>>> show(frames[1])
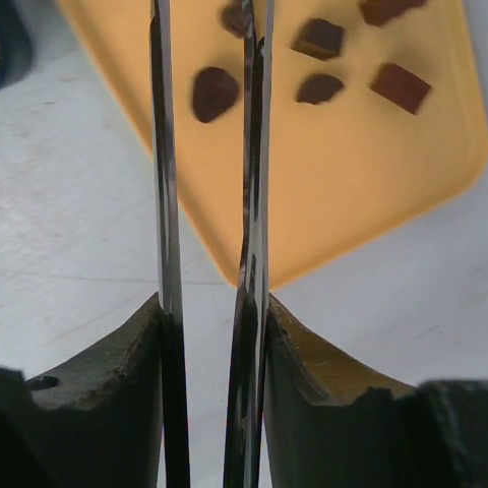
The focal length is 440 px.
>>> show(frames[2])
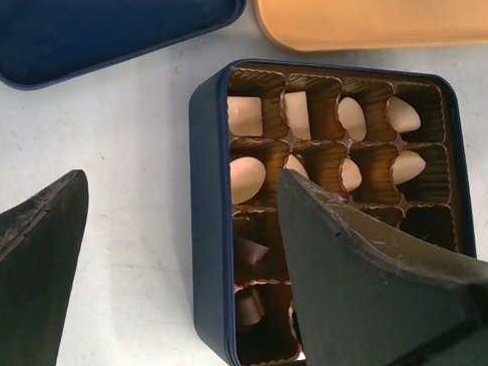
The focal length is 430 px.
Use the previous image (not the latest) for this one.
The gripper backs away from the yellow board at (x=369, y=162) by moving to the left.
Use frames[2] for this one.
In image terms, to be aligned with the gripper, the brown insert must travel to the left.
